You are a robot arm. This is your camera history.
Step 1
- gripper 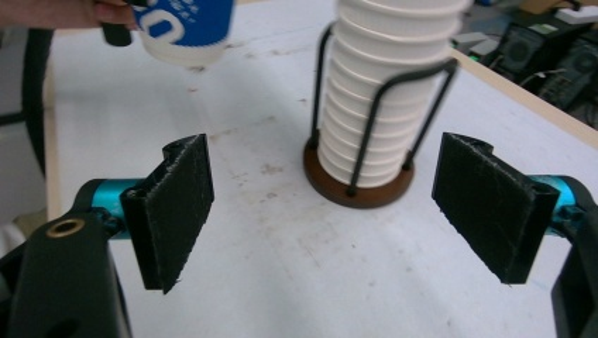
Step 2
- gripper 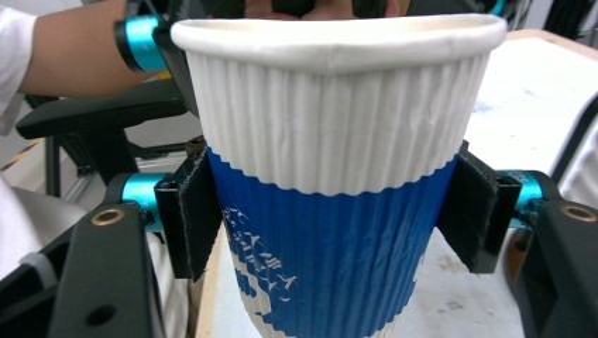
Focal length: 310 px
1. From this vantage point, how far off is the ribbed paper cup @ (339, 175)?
The depth is 6.2 centimetres.
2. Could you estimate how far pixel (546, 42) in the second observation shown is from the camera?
Pixel (546, 42) in the second observation shown sits about 49.4 centimetres away.
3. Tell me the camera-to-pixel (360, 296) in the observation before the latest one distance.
Somewhere near 21.9 centimetres.
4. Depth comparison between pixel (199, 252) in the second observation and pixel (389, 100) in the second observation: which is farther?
Pixel (199, 252) in the second observation is the farther one.
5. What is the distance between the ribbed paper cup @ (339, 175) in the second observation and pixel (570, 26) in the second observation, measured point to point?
Just about 154.7 centimetres.
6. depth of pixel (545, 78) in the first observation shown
Its depth is about 135.2 centimetres.
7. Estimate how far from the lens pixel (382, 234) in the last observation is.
Roughly 7.2 centimetres from the viewpoint.
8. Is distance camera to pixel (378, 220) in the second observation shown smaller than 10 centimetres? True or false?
True.
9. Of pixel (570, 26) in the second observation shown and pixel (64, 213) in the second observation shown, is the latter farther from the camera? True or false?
False.
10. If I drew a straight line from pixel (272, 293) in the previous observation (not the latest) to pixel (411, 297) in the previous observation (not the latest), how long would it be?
That's roughly 9.9 centimetres.
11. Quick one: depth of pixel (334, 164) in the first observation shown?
Looks like 26.3 centimetres.
